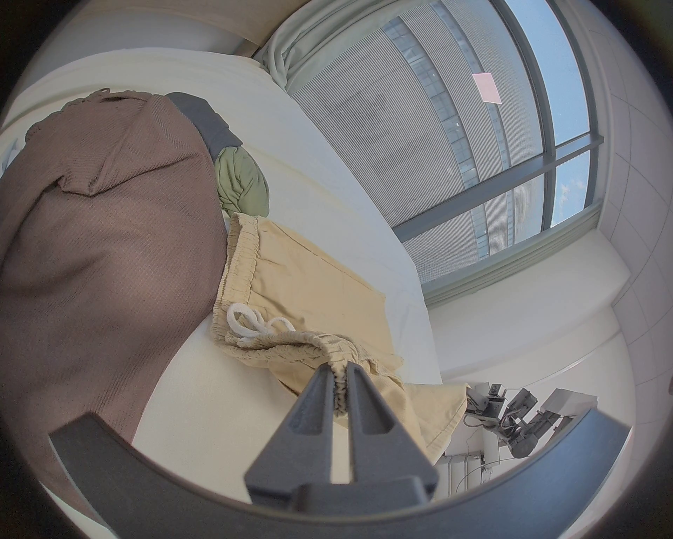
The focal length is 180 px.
Give me the range from the camera to the spot at (278, 148). Use a full sentence.
Looking through the camera, the spot at (278, 148) is about 39.5 cm away.

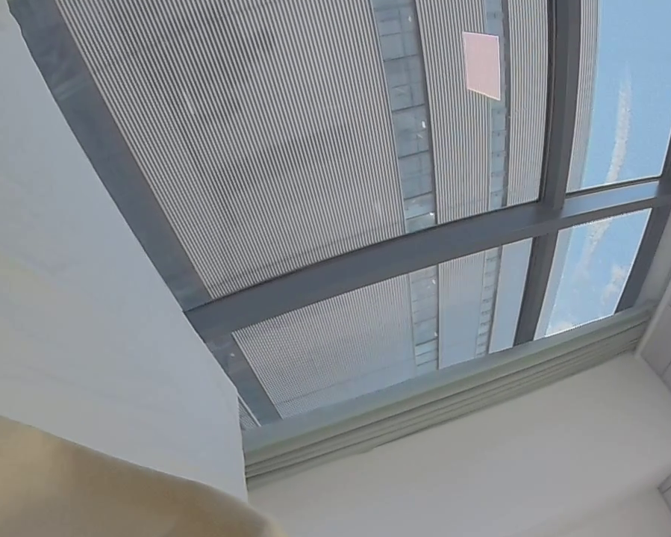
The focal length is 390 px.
Give me the range from the camera to the spot at (648, 529). Use a full sentence.
Looking through the camera, the spot at (648, 529) is about 181.8 cm away.

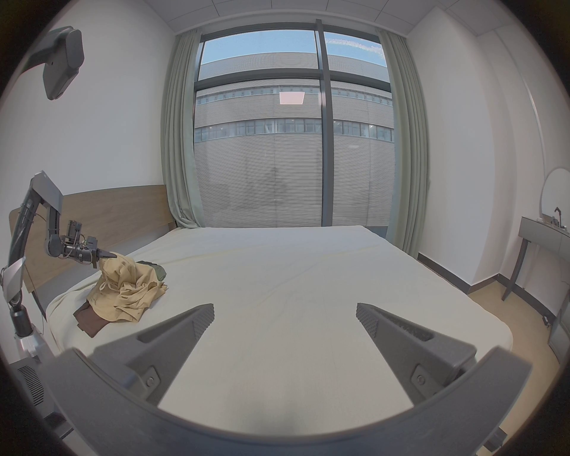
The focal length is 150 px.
Give me the range from the camera to the spot at (382, 204). Use a full sentence.
Looking through the camera, the spot at (382, 204) is about 142.0 cm away.

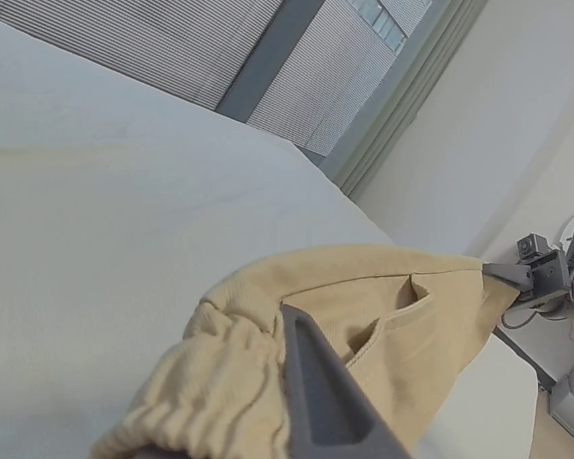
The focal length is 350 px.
Give me the range from the camera to the spot at (215, 122). Use a full sentence.
Looking through the camera, the spot at (215, 122) is about 119.1 cm away.

